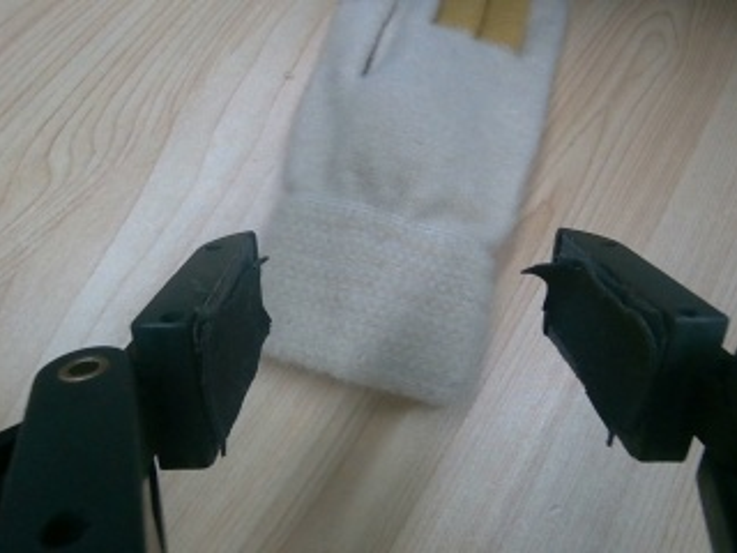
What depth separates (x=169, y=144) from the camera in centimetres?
18.7

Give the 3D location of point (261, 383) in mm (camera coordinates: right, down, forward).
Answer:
(-34, 34, 159)

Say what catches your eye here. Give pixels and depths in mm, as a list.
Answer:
- glove (392, 231): 158 mm

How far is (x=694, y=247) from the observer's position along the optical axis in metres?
0.185

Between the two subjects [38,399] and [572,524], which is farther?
[572,524]

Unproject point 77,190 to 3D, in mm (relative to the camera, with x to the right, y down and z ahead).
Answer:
(-104, -31, 178)

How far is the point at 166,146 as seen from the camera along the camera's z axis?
0.187 m

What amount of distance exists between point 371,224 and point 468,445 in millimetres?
76

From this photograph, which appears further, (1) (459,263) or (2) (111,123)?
(2) (111,123)

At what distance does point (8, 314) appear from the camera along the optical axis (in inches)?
6.37

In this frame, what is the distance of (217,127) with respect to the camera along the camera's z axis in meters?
0.191

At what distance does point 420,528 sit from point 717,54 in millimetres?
236

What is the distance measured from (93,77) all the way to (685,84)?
0.245 meters

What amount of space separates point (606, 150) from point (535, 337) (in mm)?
85

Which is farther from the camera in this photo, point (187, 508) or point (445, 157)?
point (445, 157)

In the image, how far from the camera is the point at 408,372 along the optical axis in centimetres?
15.3

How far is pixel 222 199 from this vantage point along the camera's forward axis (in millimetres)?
181

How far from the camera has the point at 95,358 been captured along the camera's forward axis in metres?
0.074
